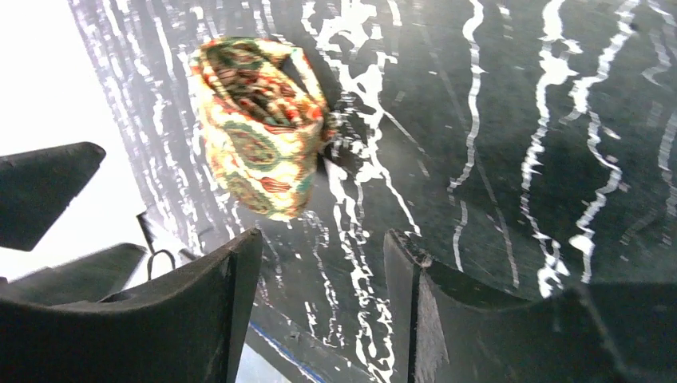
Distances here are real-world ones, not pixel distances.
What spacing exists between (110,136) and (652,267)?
79.1 centimetres

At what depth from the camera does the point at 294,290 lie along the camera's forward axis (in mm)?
339

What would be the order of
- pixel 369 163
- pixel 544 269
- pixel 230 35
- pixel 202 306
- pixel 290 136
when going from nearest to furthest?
pixel 202 306 → pixel 544 269 → pixel 290 136 → pixel 369 163 → pixel 230 35

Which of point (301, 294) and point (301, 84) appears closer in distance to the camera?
point (301, 84)

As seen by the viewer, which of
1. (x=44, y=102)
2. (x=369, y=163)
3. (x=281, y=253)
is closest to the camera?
(x=369, y=163)

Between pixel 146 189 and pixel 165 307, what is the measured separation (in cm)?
63.7

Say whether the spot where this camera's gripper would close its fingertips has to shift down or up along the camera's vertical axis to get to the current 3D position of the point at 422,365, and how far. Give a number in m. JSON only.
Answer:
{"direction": "down", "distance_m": 0.024}

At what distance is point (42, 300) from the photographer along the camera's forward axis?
0.381 ft

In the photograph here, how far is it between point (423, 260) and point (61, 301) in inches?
4.97

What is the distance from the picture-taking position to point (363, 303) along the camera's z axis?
263 millimetres

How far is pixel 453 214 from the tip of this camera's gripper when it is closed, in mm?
72

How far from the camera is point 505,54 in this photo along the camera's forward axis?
13.3cm

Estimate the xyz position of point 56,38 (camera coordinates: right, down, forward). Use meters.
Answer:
(-0.482, -0.266, 0.583)

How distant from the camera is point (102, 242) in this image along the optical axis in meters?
0.696

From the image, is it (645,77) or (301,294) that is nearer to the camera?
(645,77)

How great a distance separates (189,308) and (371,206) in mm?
153

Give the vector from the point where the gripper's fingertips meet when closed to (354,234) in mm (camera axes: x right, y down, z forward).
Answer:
(18, 9, 91)

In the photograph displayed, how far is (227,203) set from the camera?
0.379 m

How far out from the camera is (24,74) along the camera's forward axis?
564 mm

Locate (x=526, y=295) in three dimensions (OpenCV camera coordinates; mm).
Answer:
(89, 48, 163)

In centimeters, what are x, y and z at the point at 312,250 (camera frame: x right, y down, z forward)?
(-2.2, 4.6, 28.8)

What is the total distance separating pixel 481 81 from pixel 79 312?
14.9 centimetres

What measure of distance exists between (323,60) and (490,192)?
11.8cm

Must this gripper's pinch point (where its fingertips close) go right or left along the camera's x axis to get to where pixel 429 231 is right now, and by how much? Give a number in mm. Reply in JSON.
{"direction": "right", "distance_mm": 58}

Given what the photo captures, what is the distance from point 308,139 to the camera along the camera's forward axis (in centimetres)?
18.5

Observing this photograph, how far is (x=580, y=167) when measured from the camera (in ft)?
0.422

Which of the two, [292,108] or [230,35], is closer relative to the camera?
[292,108]
